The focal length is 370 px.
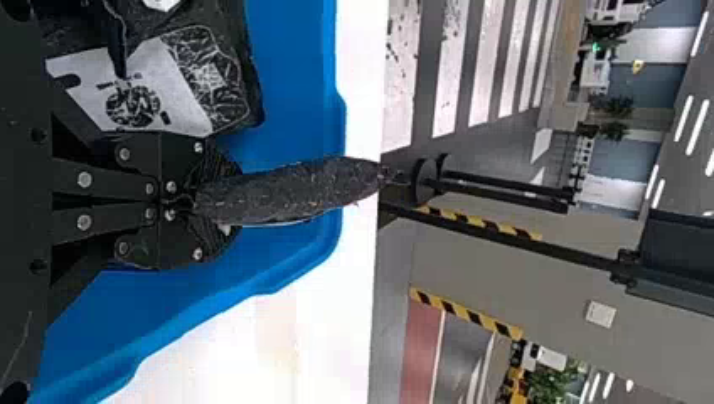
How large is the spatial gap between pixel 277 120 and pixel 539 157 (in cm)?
746.7

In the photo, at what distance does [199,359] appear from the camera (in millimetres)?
293

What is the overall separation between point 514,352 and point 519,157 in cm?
612.6

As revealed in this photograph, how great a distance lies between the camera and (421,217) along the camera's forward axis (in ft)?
5.398

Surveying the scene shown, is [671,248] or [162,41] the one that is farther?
[671,248]

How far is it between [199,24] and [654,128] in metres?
12.892

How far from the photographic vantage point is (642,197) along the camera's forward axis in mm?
10585

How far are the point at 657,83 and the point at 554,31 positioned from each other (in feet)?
22.060

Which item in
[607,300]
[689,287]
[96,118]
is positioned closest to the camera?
[96,118]

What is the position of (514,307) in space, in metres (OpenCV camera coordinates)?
(0.989, 0.673, 2.285)

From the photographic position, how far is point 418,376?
3.378m

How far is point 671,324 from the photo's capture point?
182.4 cm

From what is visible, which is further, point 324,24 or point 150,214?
point 324,24

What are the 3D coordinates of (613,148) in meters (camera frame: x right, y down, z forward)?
(7.640, -1.544, 10.767)

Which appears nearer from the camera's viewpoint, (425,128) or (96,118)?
(96,118)

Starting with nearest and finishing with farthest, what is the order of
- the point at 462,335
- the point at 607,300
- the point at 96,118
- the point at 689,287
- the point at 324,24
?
the point at 96,118, the point at 324,24, the point at 689,287, the point at 607,300, the point at 462,335

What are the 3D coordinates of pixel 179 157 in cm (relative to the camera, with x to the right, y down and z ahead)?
(-7.7, -1.9, 15.7)

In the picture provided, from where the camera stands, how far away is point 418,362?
10.814 feet

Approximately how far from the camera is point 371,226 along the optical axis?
1.540ft

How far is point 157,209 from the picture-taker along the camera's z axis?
0.149 m

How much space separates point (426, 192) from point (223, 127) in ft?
7.801

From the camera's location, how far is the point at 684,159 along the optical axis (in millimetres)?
7731

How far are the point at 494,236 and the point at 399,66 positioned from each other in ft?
3.369
